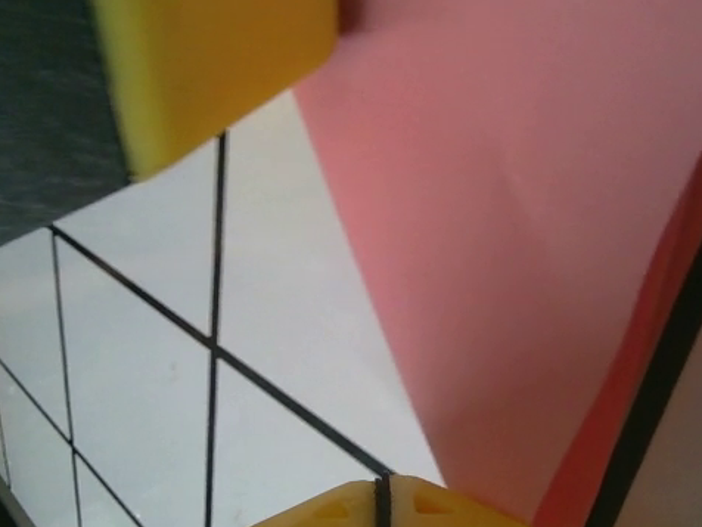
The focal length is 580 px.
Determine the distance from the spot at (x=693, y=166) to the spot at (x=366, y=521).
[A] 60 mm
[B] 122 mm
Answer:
[A] 60 mm
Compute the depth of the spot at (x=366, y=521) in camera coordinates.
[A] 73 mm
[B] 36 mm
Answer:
[A] 73 mm
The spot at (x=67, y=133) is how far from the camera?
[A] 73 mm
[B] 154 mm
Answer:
[A] 73 mm
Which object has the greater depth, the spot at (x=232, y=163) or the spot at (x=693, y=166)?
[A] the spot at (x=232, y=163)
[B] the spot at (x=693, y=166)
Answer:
[A] the spot at (x=232, y=163)
